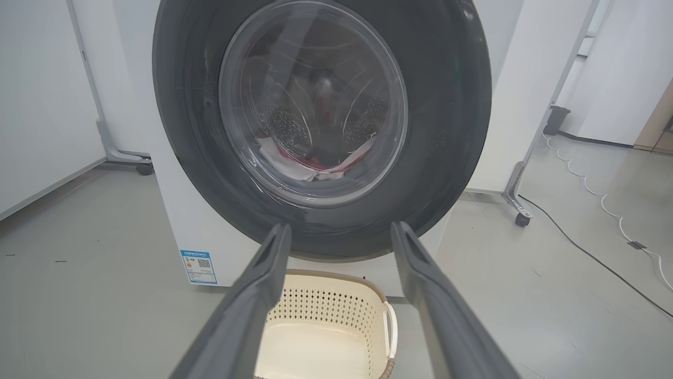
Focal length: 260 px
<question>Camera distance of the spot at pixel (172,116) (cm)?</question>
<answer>That's 36.6 cm.</answer>
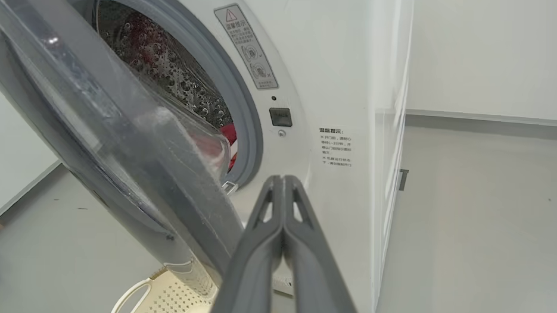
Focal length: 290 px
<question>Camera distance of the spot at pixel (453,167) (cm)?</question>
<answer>That's 79.7 cm.</answer>
